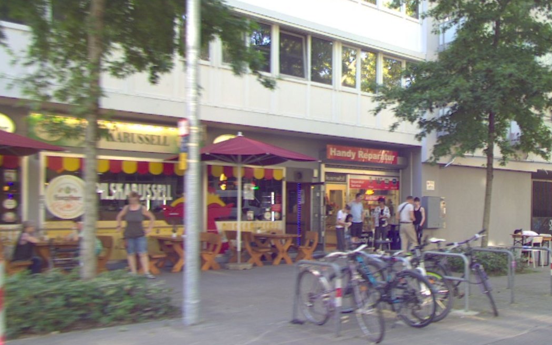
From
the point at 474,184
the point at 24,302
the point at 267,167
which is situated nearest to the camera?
the point at 24,302

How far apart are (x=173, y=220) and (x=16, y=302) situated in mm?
7377

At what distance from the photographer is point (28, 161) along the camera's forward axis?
1193cm

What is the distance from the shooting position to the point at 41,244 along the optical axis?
10624mm

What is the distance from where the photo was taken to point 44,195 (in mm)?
12051

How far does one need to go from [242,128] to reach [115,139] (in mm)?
3430

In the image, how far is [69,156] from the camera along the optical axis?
12.4 metres

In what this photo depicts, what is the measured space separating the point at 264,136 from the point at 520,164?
36.0 feet

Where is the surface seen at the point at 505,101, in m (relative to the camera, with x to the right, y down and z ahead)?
(5.50, -1.66, 12.10)

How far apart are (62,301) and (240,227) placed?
6.10 meters

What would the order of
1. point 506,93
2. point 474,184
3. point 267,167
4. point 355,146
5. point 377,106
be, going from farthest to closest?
point 474,184 > point 355,146 > point 267,167 > point 377,106 > point 506,93

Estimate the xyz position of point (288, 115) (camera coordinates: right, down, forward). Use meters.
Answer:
(0.37, -1.46, 14.27)

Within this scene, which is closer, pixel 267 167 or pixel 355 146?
pixel 267 167

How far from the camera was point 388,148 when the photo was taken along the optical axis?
17082mm

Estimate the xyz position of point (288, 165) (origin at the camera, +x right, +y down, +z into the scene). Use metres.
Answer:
(0.40, -0.20, 15.39)

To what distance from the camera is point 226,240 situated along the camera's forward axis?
14.3m

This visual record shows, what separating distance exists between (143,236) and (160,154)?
9.74 feet

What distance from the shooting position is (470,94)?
31.9ft

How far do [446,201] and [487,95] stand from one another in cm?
762

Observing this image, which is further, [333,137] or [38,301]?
[333,137]

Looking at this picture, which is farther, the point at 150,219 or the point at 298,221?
the point at 298,221

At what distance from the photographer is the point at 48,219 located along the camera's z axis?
12043mm

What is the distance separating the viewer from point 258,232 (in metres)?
14.0
